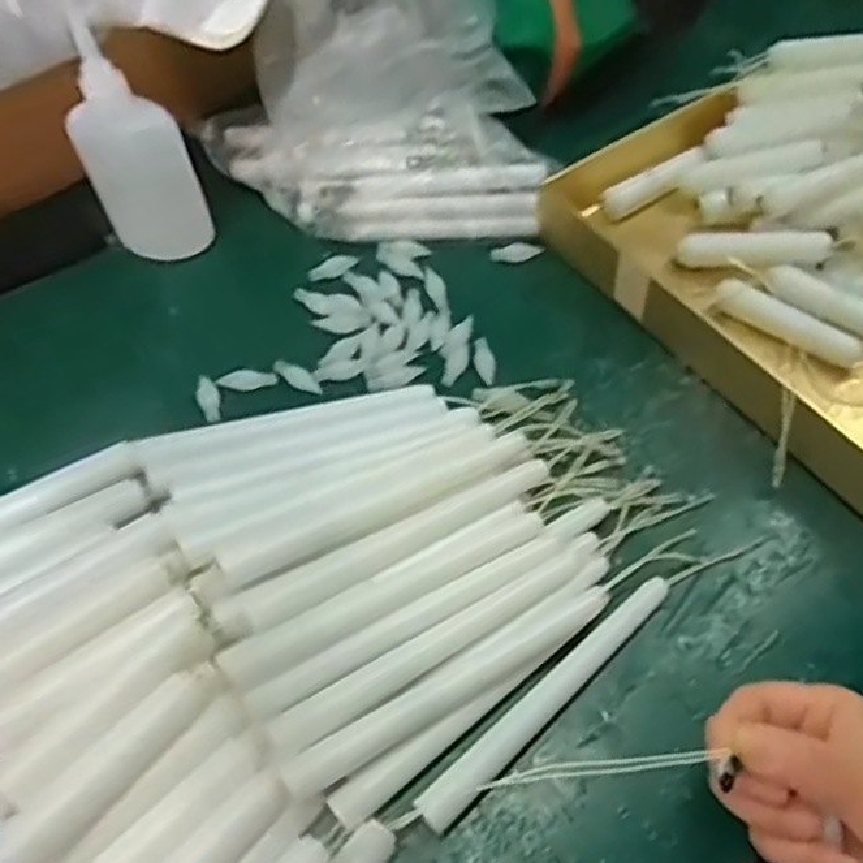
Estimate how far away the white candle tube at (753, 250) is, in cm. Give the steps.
Edges: (675, 250), (832, 250)
Actual span ≈ 9.4 cm
Span in pixels = 832 - 675 = 157 px
Focal length ≈ 830 px
Distance = focal length × actual span / span in pixels = 830 × 9.4 / 157 = 49.7 cm
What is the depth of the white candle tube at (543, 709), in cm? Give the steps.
Edges: (424, 821), (666, 580)
Actual span ≈ 15.1 cm
Span in pixels = √((666 - 424)² + (821 - 580)²) = 342 px
Distance = focal length × actual span / span in pixels = 830 × 15.1 / 342 = 36.6 cm
